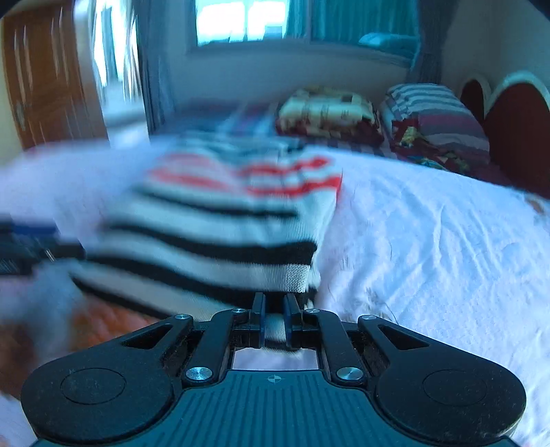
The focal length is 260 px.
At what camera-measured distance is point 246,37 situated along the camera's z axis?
1.389 metres

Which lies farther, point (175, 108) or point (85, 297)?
point (175, 108)

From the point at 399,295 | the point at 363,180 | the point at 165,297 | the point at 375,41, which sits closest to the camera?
the point at 165,297

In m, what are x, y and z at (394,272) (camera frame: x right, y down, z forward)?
(0.114, 0.034, 0.226)

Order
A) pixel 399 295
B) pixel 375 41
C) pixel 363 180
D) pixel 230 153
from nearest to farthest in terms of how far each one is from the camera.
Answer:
pixel 399 295
pixel 230 153
pixel 363 180
pixel 375 41

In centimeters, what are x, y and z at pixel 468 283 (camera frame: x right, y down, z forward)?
(20.6, 4.9, 21.3)

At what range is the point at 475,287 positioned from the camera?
0.208 metres

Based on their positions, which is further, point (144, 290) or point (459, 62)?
point (459, 62)

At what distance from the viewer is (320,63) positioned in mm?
1414

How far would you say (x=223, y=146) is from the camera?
11.96 inches

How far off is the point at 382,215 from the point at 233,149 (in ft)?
0.651

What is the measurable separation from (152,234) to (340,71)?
1746 mm

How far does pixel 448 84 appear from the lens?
125.2 centimetres

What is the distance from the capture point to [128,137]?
250.3 centimetres

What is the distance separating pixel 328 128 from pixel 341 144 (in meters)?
0.101

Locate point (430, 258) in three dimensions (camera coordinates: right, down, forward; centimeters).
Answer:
(16.6, 2.3, 23.8)

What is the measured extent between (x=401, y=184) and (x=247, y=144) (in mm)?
227

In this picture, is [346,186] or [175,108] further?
[175,108]

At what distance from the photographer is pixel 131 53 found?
8.117 feet

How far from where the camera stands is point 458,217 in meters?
0.291

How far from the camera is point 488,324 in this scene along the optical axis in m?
0.176

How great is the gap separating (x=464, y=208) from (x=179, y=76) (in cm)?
194.6

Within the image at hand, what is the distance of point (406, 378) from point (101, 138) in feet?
9.274
